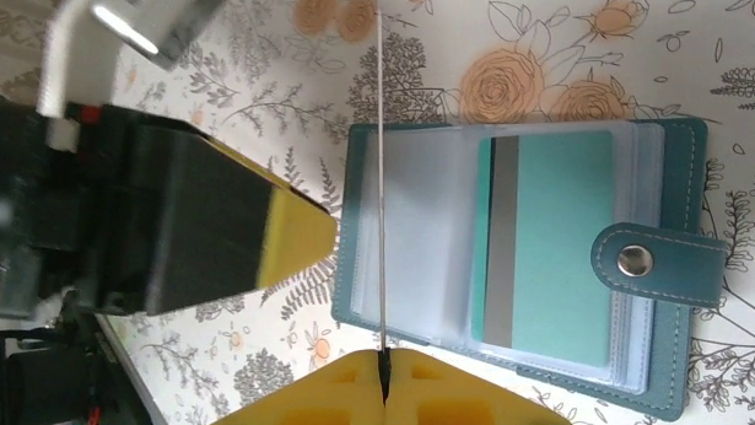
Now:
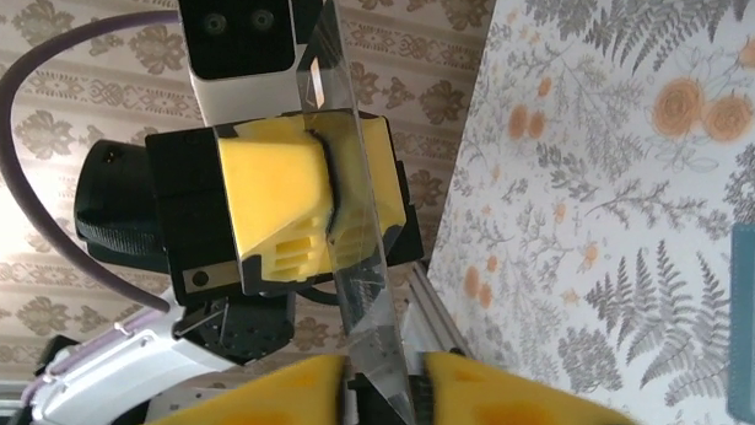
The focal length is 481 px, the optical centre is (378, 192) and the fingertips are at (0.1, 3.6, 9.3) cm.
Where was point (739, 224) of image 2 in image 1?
[356, 125]
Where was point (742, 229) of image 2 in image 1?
[357, 129]
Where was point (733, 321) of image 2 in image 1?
[343, 225]
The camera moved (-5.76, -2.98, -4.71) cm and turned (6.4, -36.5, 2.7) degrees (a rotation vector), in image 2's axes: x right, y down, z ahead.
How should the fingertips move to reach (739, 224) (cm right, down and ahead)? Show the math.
Same point in image 1: (356, 125)
Lens distortion: small
Without the rotation = (356, 125) rotated by (-6.4, 36.5, -2.7) degrees = (697, 166)
Parallax in y = 166 - 224 = -58 px
Pixels from centre = 166 - 192 = -26 px
Depth = (focal length · move down - pixels from centre · move ahead) / parallax = (481 · (-2.98) - (-26) · (-4.71)) / (-58) = (-1433.38 - 122.46) / (-58) = -1555.84 / (-58) = 26.8 cm
Right of the camera ≈ 20.5 cm
Down from the camera ≈ 1.8 cm
From the fingertips = (right, down, depth) - fingertips = (20.5, 1.8, 26.8) - (0.1, 3.6, 9.3) = (20.4, -1.8, 17.5) cm
Is that point where the fingertips would close? no
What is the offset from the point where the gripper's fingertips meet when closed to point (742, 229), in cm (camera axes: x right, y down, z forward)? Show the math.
Same point in image 1: (357, 129)
Lens distortion: small
Without the rotation = (357, 129) rotated by (-6.4, 36.5, -2.7) degrees = (699, 171)
Parallax in y = 171 - 229 = -58 px
Pixels from centre = 171 - 192 = -21 px
Depth = (focal length · move down - pixels from centre · move ahead) / parallax = (481 · (-2.98) - (-21) · (-4.71)) / (-58) = (-1433.38 - 98.91) / (-58) = -1532.29 / (-58) = 26.4 cm
Right of the camera ≈ 20.3 cm
Down from the camera ≈ 2.0 cm
From the fingertips = (right, down, depth) - fingertips = (20.3, 2.0, 26.4) - (0.1, 3.6, 9.3) = (20.2, -1.6, 17.1) cm
Is that point where the fingertips would close? no
